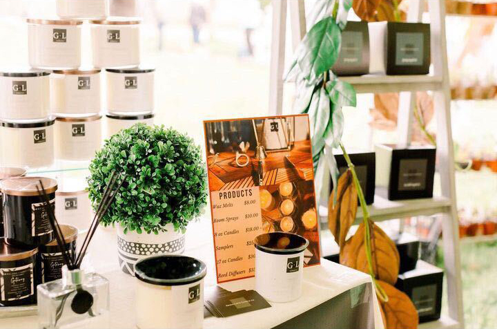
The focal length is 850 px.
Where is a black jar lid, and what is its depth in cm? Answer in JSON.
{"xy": [170, 270], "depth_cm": 122.1}
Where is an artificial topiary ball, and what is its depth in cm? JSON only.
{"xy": [150, 179], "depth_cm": 130.5}
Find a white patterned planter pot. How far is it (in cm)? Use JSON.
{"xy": [146, 246], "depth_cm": 136.8}
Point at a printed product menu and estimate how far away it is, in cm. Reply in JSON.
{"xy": [259, 188], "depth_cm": 142.3}
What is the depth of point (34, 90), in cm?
158.3
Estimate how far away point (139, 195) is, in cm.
129.5
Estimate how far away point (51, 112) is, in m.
1.672
